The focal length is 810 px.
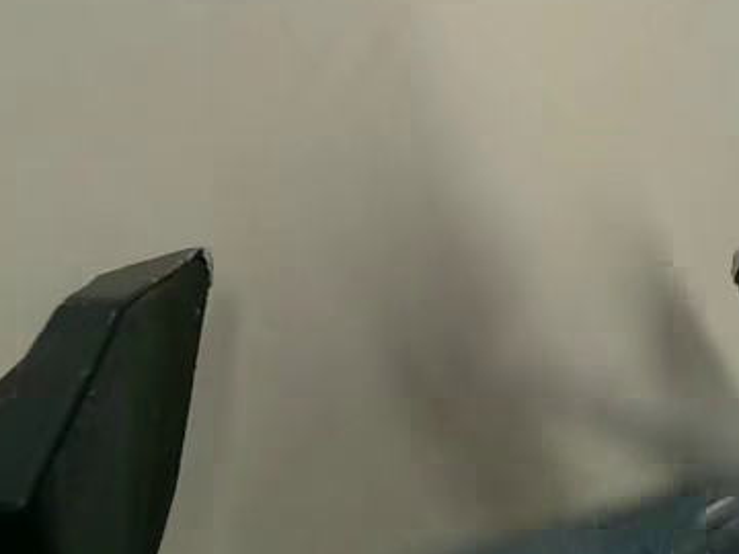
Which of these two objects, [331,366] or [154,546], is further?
[331,366]

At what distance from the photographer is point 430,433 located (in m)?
0.115

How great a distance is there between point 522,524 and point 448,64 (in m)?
0.082

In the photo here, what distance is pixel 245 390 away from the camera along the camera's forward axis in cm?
11.6

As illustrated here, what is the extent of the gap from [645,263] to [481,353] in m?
0.031

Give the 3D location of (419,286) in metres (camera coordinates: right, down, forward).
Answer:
(0.008, 0.001, 0.126)

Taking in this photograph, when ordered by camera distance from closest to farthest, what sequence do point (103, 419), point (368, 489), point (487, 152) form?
point (103, 419), point (368, 489), point (487, 152)

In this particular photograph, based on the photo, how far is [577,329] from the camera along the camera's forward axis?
0.402 ft

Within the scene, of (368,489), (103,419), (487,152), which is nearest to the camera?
(103,419)

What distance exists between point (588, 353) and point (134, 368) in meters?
0.070

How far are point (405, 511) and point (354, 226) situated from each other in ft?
0.151

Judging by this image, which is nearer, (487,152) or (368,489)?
(368,489)

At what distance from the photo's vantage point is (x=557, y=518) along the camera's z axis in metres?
0.110

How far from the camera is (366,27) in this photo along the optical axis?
0.499ft

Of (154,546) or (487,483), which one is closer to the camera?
(154,546)

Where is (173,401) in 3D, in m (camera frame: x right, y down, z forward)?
(-0.021, 0.013, 0.089)

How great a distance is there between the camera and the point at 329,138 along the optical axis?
14.0cm

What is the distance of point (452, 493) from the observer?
11.0 cm

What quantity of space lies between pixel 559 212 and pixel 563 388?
31 millimetres

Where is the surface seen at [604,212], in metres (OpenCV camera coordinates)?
(0.039, -0.011, 0.132)

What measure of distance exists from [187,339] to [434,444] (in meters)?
0.038

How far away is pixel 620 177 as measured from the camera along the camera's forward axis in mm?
136

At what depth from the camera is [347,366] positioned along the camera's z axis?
0.392ft
